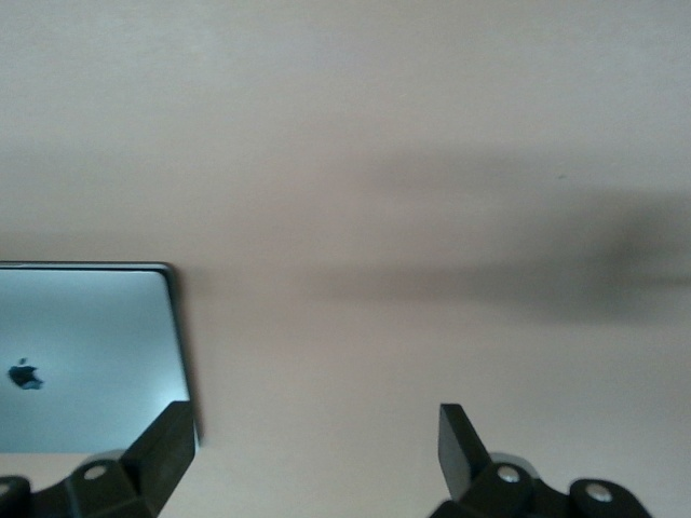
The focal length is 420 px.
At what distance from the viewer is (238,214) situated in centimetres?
34.9

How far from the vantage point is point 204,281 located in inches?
14.57

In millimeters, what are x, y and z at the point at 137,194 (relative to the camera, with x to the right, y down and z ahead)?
(-174, -54, 343)

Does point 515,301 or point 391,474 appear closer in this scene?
point 515,301

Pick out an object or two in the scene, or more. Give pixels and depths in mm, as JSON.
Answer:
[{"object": "laptop", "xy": [87, 357], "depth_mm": 387}]

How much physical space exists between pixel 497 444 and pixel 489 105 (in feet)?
1.113

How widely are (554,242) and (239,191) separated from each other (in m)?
0.271

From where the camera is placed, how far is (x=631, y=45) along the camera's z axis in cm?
30.5

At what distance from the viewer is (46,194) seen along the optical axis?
1.121ft

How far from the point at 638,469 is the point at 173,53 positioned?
60.6 cm

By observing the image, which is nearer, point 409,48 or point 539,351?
point 409,48

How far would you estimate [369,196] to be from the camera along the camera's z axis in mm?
345

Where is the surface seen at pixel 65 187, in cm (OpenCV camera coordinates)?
(-23.2, -6.0, 34.0)

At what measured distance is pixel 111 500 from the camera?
3.69 inches

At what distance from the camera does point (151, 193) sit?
0.342m

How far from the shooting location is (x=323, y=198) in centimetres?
34.5

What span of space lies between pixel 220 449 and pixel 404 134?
1.201 feet

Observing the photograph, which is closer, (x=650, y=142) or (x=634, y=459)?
(x=650, y=142)
